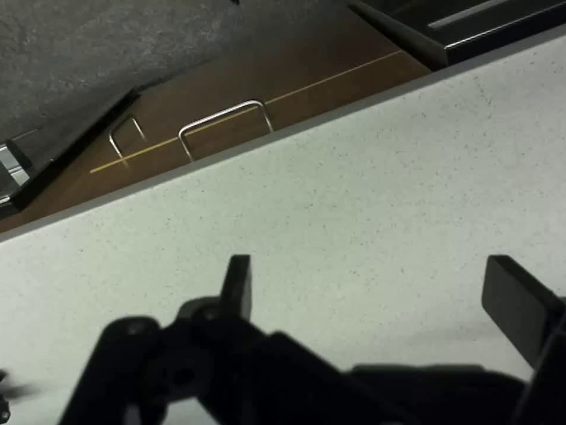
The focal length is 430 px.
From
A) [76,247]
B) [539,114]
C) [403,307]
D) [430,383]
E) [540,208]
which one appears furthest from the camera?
[403,307]

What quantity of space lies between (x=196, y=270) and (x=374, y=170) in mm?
211

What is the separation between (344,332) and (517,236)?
0.689ft

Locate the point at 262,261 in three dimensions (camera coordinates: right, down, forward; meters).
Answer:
(-0.021, 0.051, 0.448)

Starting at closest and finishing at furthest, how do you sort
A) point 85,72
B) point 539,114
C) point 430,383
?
point 430,383 < point 539,114 < point 85,72

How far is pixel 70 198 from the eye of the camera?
21.68 inches

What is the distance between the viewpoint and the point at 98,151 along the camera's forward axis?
72.8cm

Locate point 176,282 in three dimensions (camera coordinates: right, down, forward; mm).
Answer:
(-115, 75, 465)

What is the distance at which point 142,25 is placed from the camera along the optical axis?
1.252 metres

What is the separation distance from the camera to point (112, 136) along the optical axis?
759mm

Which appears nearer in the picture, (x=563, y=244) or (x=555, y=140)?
(x=555, y=140)

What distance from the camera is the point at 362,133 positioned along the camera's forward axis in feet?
1.236

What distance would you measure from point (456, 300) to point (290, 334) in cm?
18.8

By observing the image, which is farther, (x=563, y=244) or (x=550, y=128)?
(x=563, y=244)

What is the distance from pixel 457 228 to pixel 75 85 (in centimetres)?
129.0

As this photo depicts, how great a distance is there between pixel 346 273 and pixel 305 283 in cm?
4.5

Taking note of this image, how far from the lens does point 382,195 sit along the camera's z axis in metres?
0.406

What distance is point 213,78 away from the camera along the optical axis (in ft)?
2.778

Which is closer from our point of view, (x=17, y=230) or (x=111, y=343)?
(x=111, y=343)

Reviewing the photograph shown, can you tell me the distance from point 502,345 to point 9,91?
4.900 feet

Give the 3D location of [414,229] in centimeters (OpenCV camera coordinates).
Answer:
(12.9, 1.7, 42.5)

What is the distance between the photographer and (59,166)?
0.728 m

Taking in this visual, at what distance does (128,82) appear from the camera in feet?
4.375
